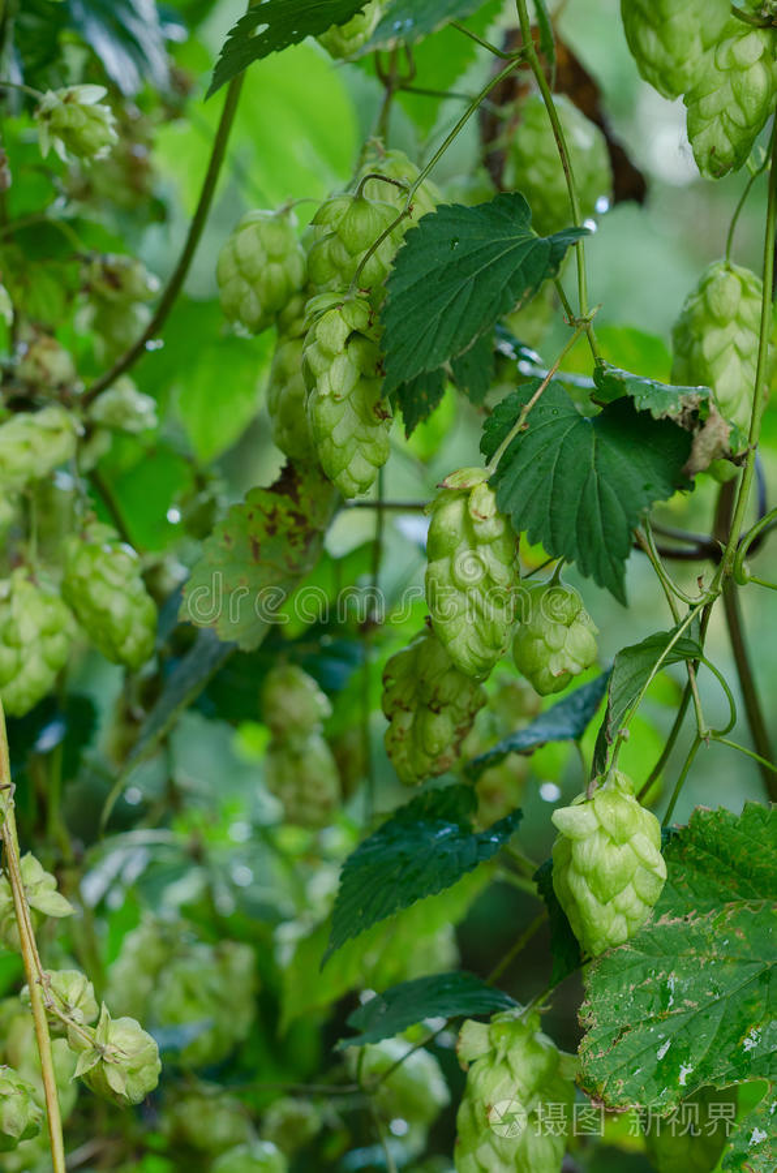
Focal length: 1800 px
Q1. Can you tell how far the green hop cone at (471, 572) is from the camera?
A1. Maybe 34.9 centimetres.

Q2. When you look at this photo, can you tell me which of the two, the spot at (725, 84) or the spot at (222, 584), is positioned farther away from the camera that took it?
A2. The spot at (222, 584) is deeper.

Q3. Estimate the distance between the camera and the green leaf at (583, 476).
A3. The depth is 35.2 centimetres.

Q4. I'm wondering how far the spot at (601, 811) is from the spot at (725, 84).
A4. Close to 14.2 centimetres.

